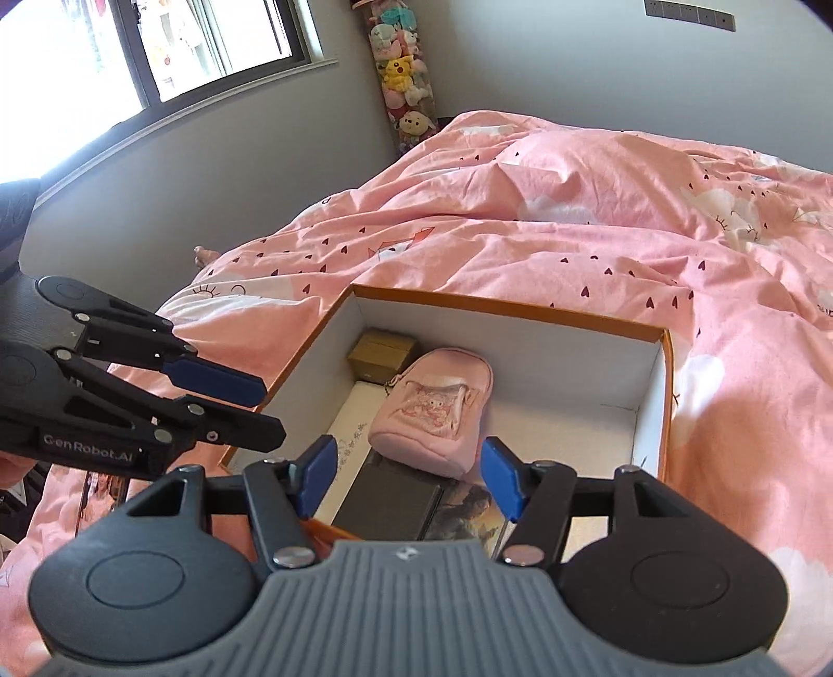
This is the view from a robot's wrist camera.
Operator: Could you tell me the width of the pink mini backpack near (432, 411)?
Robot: Approx. 8.6 centimetres.
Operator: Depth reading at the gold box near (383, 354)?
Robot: Approx. 37.9 centimetres.
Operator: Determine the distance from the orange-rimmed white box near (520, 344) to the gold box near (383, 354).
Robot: Approx. 13.1 centimetres.
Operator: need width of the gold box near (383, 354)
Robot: Approx. 6.4 centimetres.
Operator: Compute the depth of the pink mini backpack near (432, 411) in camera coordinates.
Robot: Approx. 32.4 centimetres.
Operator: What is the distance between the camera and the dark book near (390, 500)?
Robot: Approx. 30.4 centimetres.
